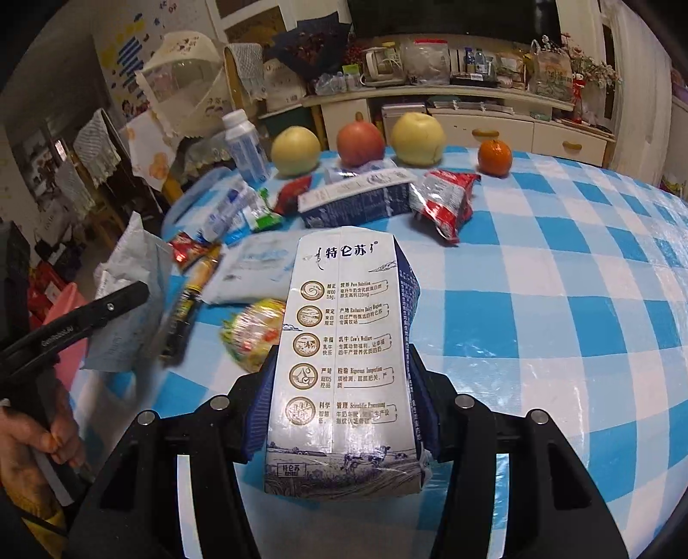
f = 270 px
depth at the point at (182,218) = 41.0 cm
the red-silver snack bag at pixel (445,201) z distance from camera = 22.7 cm
viewer distance to the red apple at pixel (360,143) = 33.7 cm
the TV cabinet at pixel (472,115) distance from lens = 98.5 cm
the point at (484,278) or the white tissue pack at pixel (249,275) farther away = the white tissue pack at pixel (249,275)
camera depth of the yellow-green wrapper at pixel (254,336) = 16.5 cm
the white bottle at pixel (244,145) depth = 36.4 cm
nearest pick (the point at (467,387), the point at (327,136)) = the point at (467,387)
